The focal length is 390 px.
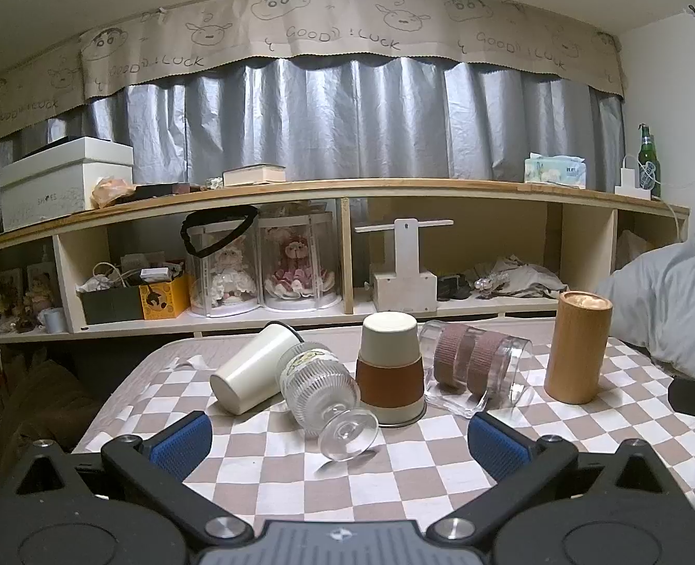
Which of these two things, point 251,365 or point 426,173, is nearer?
point 251,365

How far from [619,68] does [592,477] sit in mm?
1564

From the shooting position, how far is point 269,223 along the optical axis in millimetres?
875

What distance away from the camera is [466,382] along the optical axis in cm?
41.6

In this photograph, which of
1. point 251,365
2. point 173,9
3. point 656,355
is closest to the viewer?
point 251,365

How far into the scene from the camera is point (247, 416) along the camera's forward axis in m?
0.404

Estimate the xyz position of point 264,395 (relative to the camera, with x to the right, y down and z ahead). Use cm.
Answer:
(-9.4, 12.5, 41.6)

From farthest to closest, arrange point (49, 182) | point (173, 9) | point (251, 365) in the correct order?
point (173, 9) → point (49, 182) → point (251, 365)

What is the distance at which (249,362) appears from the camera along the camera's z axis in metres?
0.412

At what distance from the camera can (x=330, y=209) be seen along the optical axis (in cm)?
87.0

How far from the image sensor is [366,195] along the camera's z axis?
0.777m

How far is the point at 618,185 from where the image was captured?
110.3 cm

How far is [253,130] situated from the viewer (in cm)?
100.5

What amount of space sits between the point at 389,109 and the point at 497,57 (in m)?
0.401

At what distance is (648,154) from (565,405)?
3.471 ft

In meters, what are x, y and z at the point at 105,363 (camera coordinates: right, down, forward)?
(-0.627, 0.194, 0.846)

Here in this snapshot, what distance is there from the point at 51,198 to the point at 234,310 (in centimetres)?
54.6

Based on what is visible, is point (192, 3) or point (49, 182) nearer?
point (49, 182)

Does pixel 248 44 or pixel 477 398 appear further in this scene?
pixel 248 44

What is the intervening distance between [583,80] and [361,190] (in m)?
0.959

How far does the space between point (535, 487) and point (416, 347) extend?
1.055 feet

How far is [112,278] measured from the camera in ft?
2.816

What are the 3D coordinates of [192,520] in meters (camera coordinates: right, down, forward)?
(-0.029, 0.043, 0.058)
